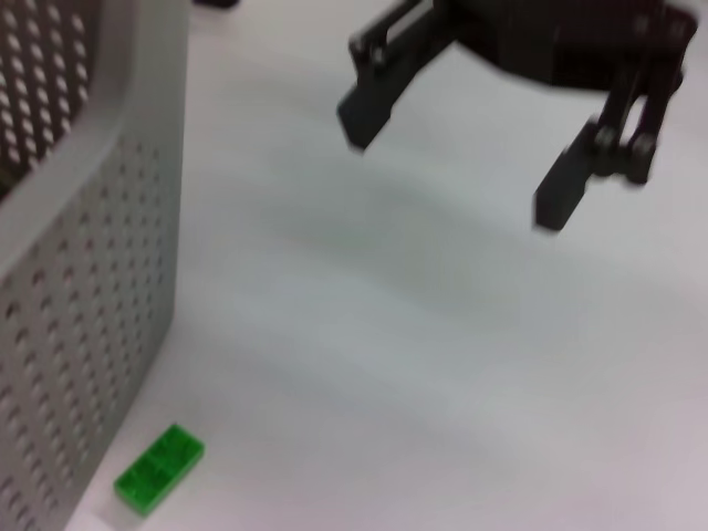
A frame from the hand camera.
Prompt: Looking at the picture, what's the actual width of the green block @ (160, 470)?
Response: 1.8 cm

